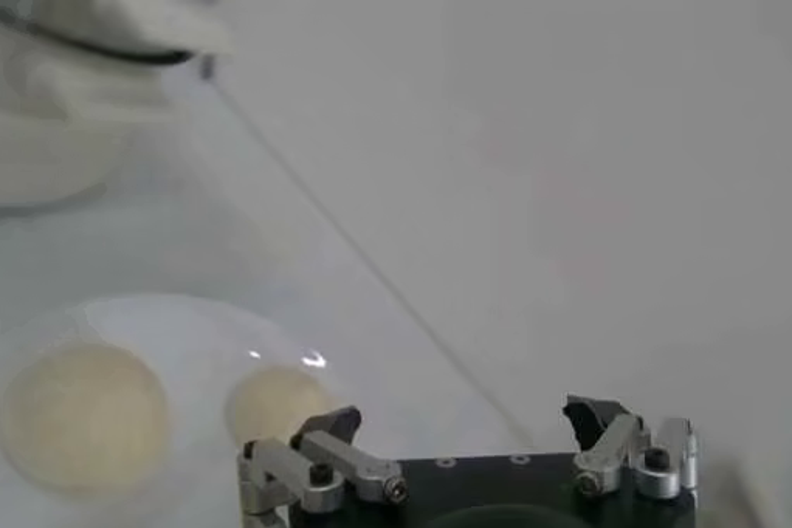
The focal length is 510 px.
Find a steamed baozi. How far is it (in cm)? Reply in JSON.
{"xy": [81, 415], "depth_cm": 28.7}
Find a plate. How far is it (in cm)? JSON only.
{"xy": [171, 319], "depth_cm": 37.6}
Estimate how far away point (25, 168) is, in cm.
33.1
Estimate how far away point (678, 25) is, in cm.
50.4
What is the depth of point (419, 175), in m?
0.638
